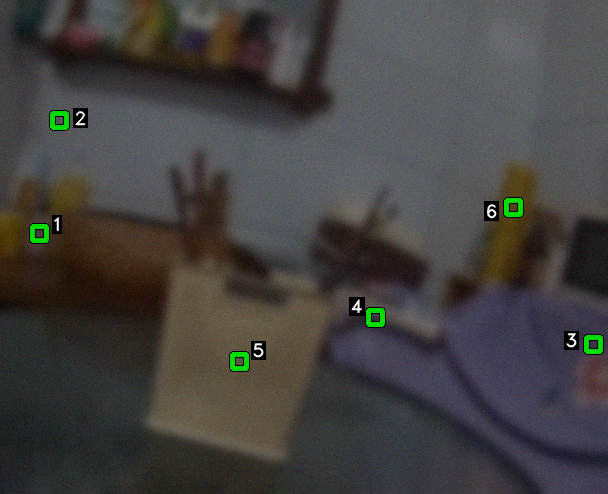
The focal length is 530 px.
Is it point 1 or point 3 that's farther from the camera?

point 1

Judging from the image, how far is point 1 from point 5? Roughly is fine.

approx. 0.9 m

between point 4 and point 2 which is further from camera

point 2

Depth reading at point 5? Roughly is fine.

approx. 0.4 m

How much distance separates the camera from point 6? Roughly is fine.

approx. 1.4 m

